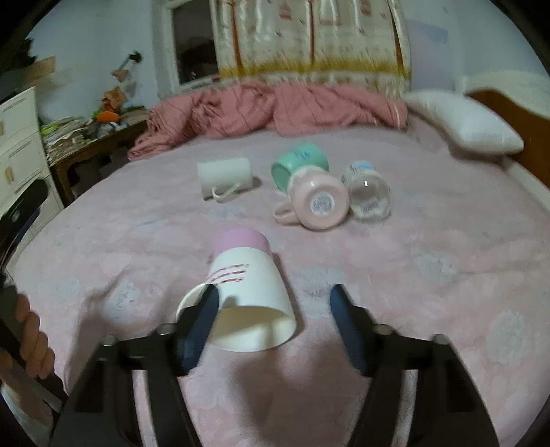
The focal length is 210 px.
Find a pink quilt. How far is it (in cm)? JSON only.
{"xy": [98, 272], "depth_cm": 26.5}
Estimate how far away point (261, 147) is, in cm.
73.4
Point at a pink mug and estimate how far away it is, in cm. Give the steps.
Position in the image: (318, 204)
Edge pixels: (303, 226), (329, 174)
Apparent span = √((329 − 303)² + (226 − 174)²) = 58 px
True span ≈ 8.3 cm
Distance = focal length × true span ÷ apparent span = 210 × 8.3 ÷ 58 = 30.1 cm
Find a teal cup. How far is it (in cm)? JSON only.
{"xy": [306, 154], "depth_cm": 38.8}
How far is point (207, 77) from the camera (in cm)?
121.4
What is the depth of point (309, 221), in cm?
29.7
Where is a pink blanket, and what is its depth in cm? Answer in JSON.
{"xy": [285, 107], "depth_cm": 92.4}
